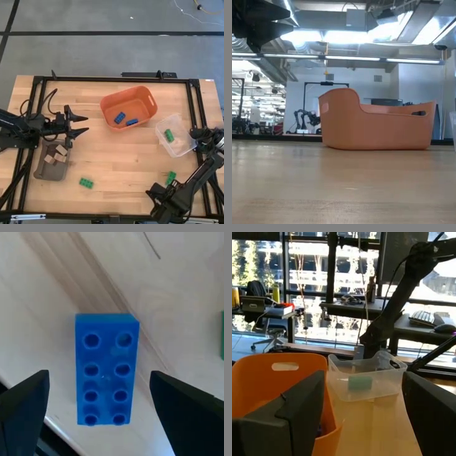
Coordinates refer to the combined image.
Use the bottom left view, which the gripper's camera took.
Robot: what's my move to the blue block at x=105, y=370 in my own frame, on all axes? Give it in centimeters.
Right: 0.0 centimeters, up: 0.7 centimeters, back: 0.5 centimeters.
